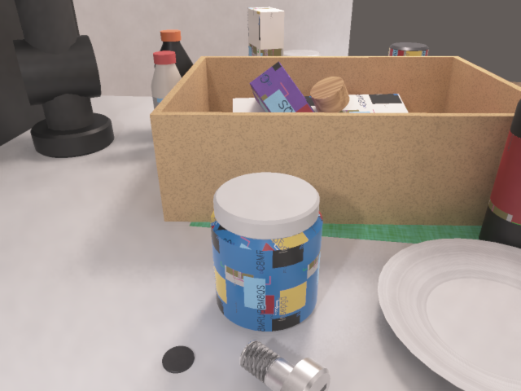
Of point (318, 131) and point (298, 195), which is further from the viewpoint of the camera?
point (318, 131)

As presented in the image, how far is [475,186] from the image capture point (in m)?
0.423

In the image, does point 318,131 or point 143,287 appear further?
point 318,131

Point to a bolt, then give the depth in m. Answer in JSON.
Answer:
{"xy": [282, 370], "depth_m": 0.254}

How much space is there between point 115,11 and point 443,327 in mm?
3665

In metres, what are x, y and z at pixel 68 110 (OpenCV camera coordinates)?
(-0.277, -0.123, 0.604)

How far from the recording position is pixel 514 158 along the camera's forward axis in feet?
1.179

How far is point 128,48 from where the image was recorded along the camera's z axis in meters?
3.534

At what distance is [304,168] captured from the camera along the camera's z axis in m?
0.420

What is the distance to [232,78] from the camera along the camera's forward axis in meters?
0.669

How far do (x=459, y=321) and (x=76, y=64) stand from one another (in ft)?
1.820

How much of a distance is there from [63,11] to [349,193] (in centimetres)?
44.7

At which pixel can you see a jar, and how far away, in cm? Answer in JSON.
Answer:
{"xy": [266, 250], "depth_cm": 27.5}

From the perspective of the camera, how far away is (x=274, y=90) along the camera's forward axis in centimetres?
45.6

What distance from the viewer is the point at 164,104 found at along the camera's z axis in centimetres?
42.9

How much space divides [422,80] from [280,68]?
31.3 centimetres

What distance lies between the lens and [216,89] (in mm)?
678

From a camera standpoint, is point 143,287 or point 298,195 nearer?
point 298,195

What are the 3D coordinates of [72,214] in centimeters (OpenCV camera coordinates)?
(-21.3, 2.2, 47.2)
